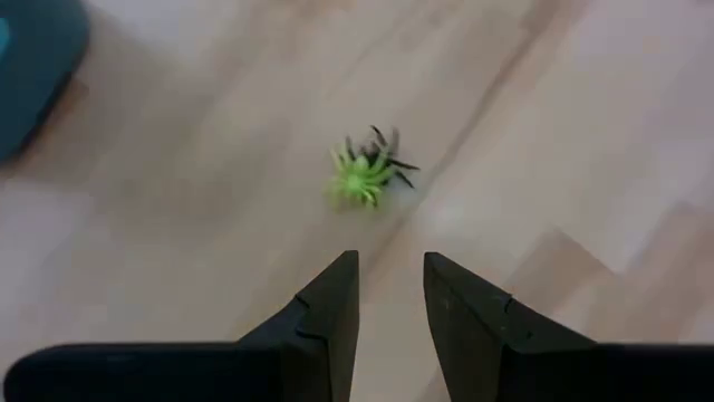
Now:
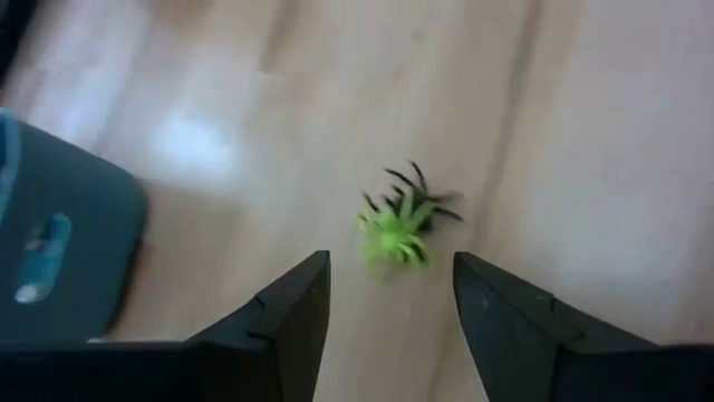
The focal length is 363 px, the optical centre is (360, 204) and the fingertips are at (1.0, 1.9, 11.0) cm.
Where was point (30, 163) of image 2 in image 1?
out of view
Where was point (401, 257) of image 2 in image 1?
[360, 198]
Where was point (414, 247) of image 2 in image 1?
[373, 194]
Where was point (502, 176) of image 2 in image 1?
[455, 158]
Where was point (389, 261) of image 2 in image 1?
[349, 198]
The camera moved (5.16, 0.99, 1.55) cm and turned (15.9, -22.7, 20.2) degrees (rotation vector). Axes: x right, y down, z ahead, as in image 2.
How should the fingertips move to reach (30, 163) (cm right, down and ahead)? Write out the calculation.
Same point in image 1: out of view, so can't triangulate
Depth by eye ≈ 13.0 cm
Right of the camera ≈ -12.0 cm
Down from the camera ≈ -1.5 cm
Offset = (right, down, depth) - fingertips = (-12.0, -1.5, 13.0) - (1.0, 1.9, 11.0) = (-13.0, -3.4, 2.0) cm
Would the fingertips close on that exact spot? no
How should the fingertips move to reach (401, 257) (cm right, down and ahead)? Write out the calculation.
Same point in image 1: (360, 198)
Lens distortion: small
Corrected for the turn = (360, 198) rotated by (-15.9, 22.7, -20.2) degrees = (529, 277)
Disparity in x = 529 - 401 = 128 px
Pixels from centre = 529 - 360 = 169 px
Depth = (focal length * move right - pixels from centre * move ahead) / disparity = (363 * 5.16 - 169 * 1.55) / 128 = (1873.08 - 261.95) / 128 = 1611.13 / 128 = 12.6 cm
Right of the camera = (x - centre x) * depth / focal length = (401 - 360) * 12.6 / 363 = 1.4 cm
Down from the camera = (y - centre y) * depth / focal length = (257 - 204) * 12.6 / 363 = 1.8 cm
Offset = (right, down, depth) - fingertips = (1.4, 1.8, 12.6) - (1.0, 1.9, 11.0) = (0.4, -0.1, 1.6) cm
Would the fingertips close on that exact spot? no
